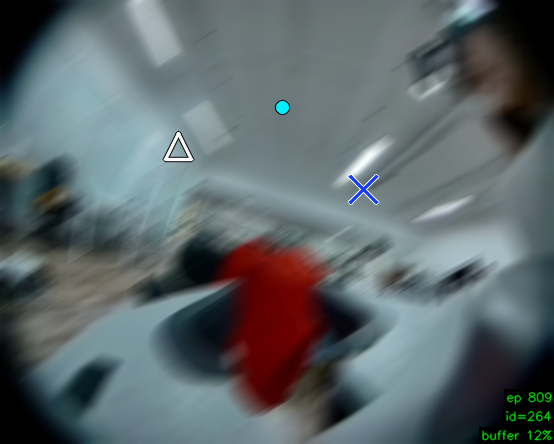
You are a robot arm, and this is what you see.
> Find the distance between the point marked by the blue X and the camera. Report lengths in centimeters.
373
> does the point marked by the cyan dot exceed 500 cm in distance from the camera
no
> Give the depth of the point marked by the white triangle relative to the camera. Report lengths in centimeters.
292
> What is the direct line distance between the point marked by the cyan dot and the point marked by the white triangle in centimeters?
300
